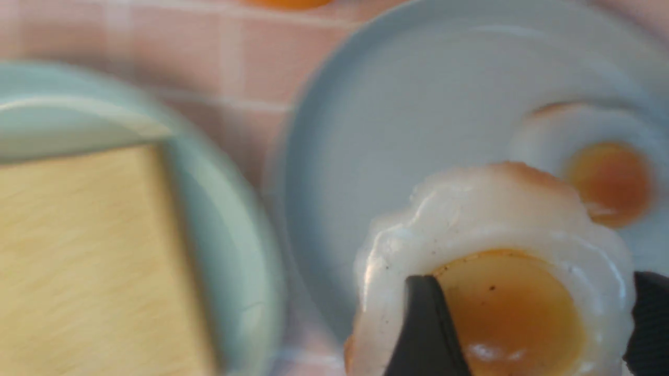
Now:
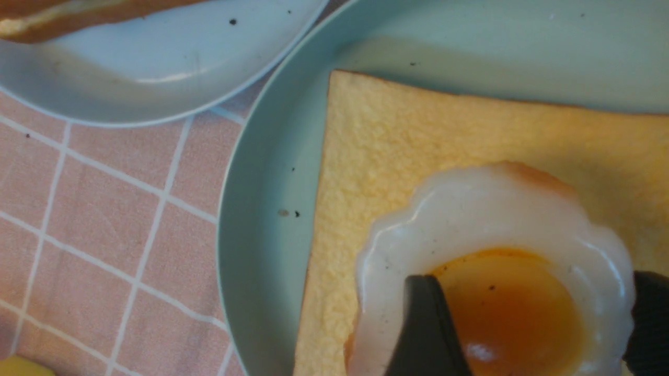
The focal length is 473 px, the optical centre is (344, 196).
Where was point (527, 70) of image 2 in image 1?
[76, 137]
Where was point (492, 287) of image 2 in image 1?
moved
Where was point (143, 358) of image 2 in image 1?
out of view
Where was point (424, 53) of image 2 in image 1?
[3, 140]
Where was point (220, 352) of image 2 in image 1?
out of view
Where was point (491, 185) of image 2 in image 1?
moved
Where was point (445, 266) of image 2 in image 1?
moved
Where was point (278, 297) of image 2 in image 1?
out of view
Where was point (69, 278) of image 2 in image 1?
out of view
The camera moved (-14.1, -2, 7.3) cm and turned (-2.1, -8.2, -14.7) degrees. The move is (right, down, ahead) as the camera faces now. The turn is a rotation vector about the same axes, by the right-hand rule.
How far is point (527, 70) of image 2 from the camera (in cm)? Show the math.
Match in image 1: (76, 137)
Lens distortion: small
Without the rotation = (76, 137) rotated by (2.1, 8.2, 14.7) degrees = (181, 70)
Parallax in x = 181 - 527 = -346 px
Pixels from centre = 181 - 344 = -163 px
Depth = (focal length * move right - pixels from centre * move ahead) / parallax = (473 * (-14.1) - (-163) * 7.3) / (-346) = (-6669.3 - (-1189.9)) / (-346) = -5479.4 / (-346) = 15.8 cm
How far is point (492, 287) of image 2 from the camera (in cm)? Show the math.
Match in image 1: it moved, so can't triangulate
Depth: about 11.2 cm
